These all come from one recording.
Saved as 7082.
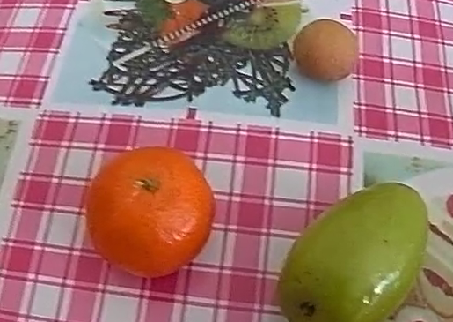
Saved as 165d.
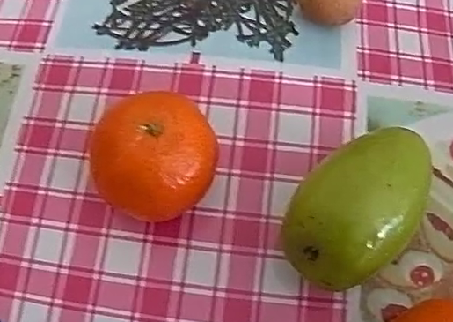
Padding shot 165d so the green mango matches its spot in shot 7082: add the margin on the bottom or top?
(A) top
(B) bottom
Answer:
A
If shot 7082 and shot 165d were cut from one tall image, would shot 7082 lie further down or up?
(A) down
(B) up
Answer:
B
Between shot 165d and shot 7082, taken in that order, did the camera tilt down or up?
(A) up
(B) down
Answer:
A
